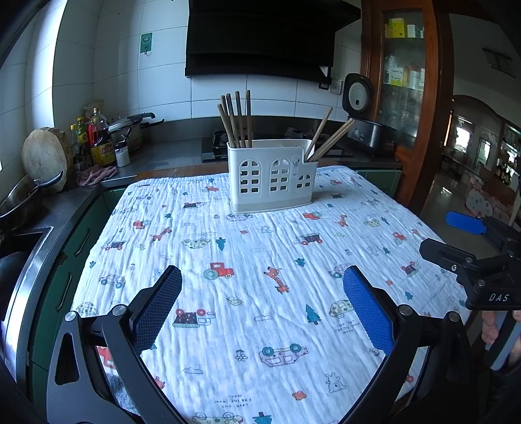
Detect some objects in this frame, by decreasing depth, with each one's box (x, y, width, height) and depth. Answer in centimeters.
- gas stove: [202, 127, 140, 36], 88.1 cm
- pressure cooker: [108, 113, 56, 39], 74.8 cm
- white seasoning jar: [115, 142, 15, 25], 68.5 cm
- sauce bottle: [89, 108, 26, 58], 65.0 cm
- white plastic utensil holder: [228, 139, 89, 74], 40.0 cm
- wooden chopstick: [307, 118, 48, 44], 37.2 cm
- wooden chopstick: [217, 104, 19, 44], 30.5 cm

